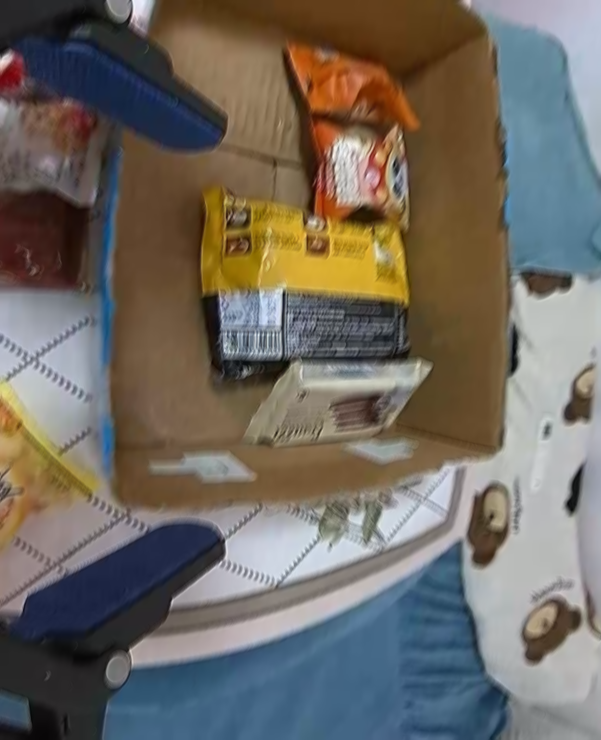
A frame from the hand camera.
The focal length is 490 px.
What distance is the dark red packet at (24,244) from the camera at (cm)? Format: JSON {"answer_cm": 25.9}
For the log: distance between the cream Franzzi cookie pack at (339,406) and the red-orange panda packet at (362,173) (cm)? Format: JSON {"answer_cm": 15.8}
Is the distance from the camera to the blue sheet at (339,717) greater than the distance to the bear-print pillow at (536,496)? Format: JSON {"answer": false}
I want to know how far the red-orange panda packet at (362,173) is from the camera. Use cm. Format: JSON {"answer_cm": 31.3}
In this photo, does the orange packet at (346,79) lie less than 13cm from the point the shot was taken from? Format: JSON {"answer": false}
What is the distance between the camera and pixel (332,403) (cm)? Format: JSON {"answer_cm": 30.8}
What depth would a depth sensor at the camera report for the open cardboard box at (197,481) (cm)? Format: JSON {"answer_cm": 23.7}
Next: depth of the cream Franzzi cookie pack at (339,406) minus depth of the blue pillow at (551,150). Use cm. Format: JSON {"answer_cm": -60.9}
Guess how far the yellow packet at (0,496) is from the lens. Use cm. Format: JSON {"answer_cm": 24.5}
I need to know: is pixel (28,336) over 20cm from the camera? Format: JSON {"answer": true}
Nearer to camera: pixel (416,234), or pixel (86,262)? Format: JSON {"answer": "pixel (86,262)"}
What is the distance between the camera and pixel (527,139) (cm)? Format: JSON {"answer_cm": 91.8}
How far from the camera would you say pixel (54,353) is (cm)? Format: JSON {"answer_cm": 27.3}
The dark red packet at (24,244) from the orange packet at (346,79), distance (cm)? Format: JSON {"answer_cm": 24.8}
